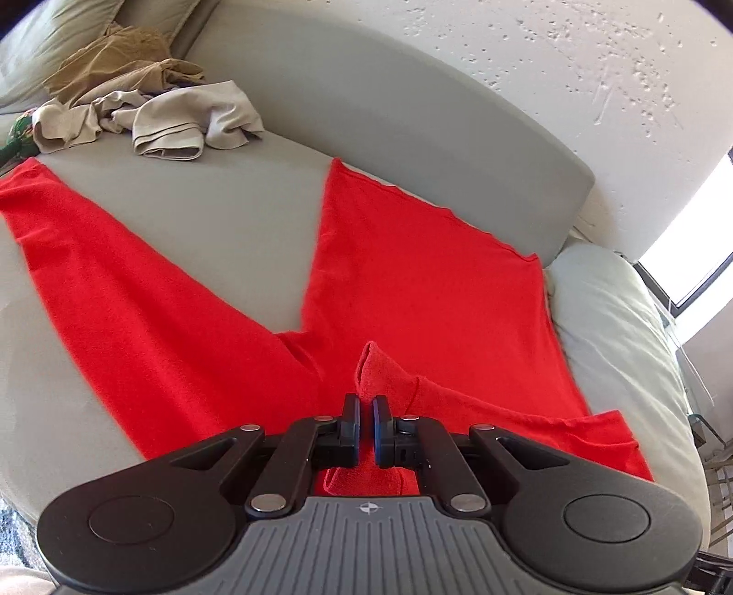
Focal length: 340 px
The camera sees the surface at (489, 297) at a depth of 0.418m.
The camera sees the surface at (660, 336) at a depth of 0.463m.
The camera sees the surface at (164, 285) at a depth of 0.196m.
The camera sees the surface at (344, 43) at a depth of 0.453m.
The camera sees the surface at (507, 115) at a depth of 0.503m.
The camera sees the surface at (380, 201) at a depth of 0.452m.
